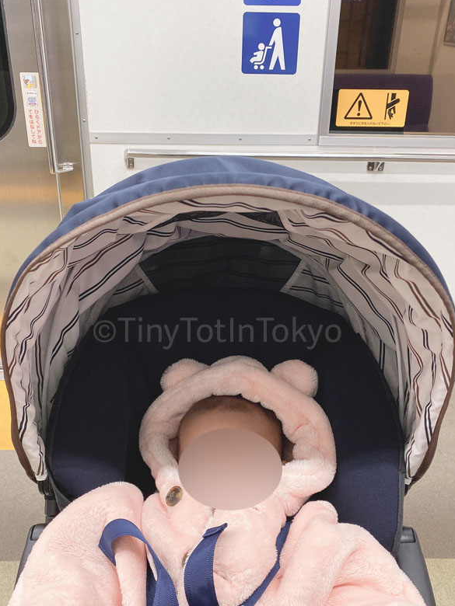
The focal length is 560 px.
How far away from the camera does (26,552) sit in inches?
35.5

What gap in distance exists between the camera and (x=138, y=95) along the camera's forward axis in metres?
1.90

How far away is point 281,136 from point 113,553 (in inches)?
60.0

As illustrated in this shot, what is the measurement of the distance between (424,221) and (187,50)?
104cm

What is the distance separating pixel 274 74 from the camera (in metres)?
1.89

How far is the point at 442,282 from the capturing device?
2.42 ft

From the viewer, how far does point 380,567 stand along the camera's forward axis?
2.68 feet

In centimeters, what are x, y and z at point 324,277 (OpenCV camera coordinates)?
(19, -5, 112)

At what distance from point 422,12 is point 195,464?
1642 mm

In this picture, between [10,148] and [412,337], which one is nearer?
[412,337]

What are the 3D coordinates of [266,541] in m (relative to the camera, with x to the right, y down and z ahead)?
(0.06, 0.39, 0.88)

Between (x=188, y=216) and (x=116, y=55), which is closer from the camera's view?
(x=188, y=216)

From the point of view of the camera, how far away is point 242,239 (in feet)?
3.72

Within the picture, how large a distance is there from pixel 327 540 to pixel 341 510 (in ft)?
0.35

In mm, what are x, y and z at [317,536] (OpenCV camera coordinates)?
(140, 362, 848)

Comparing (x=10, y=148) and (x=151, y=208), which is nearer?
(x=151, y=208)

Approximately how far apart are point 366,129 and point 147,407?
1.35m

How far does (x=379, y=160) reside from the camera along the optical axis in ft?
6.50

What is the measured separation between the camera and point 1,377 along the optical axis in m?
2.37

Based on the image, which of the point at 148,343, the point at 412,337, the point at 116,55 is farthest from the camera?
the point at 116,55

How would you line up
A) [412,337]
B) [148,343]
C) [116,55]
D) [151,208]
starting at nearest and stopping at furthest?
[151,208]
[412,337]
[148,343]
[116,55]

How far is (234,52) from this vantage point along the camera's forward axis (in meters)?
1.86

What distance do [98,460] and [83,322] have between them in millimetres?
256
